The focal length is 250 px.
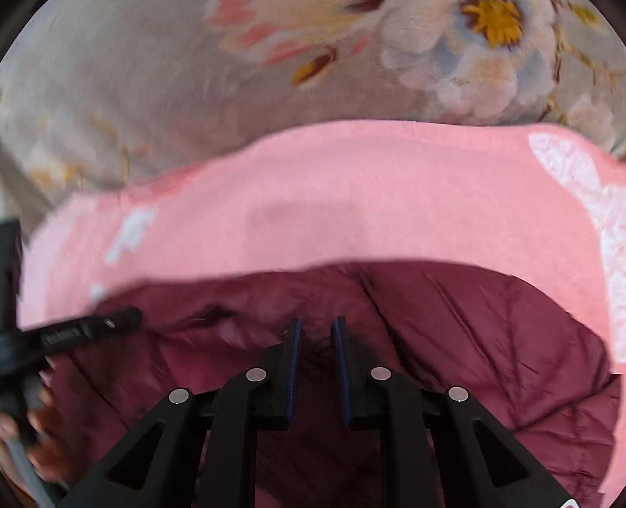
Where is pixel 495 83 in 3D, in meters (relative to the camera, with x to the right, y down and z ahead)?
(0.200, -0.194, 0.176)

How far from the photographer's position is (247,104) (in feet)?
0.78

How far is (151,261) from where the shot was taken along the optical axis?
0.27m

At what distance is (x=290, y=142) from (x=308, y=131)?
2.5cm

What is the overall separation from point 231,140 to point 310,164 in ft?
0.39

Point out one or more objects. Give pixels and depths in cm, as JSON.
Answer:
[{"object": "grey floral bedspread", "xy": [234, 71], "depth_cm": 19.3}]

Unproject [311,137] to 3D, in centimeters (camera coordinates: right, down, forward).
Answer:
(-0.2, -13.8, 27.9)

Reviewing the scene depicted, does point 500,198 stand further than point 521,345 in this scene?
Yes

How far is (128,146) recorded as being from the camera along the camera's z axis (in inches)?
10.75

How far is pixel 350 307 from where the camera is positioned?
0.14 m

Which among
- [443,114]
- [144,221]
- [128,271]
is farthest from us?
[144,221]

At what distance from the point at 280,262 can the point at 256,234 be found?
41 millimetres

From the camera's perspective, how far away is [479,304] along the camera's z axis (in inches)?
4.98

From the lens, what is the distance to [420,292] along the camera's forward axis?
14.1 cm

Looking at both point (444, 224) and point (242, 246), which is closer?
point (444, 224)

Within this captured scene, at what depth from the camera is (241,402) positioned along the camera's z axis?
62 mm

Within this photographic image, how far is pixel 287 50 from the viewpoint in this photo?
6.93 inches

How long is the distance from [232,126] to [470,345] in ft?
1.03
